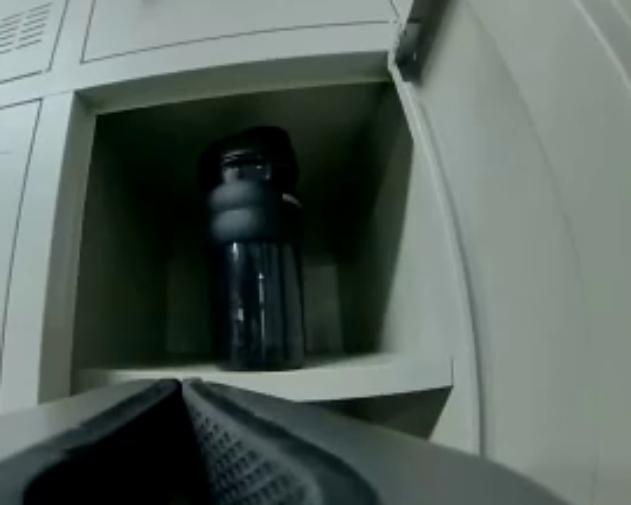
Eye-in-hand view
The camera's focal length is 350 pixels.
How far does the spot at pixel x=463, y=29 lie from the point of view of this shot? Roughly 20.5 cm from the viewpoint.
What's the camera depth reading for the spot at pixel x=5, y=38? 21.3 cm from the camera.
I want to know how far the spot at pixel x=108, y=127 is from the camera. I'd estimate 26.5 cm.
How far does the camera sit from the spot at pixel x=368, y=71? 26.3 cm, roughly.
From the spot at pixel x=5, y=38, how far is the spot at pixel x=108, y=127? Best guess: 15.4 cm.
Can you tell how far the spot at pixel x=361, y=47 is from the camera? 24.7 cm or so.
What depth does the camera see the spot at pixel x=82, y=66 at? 21.5 cm, roughly.
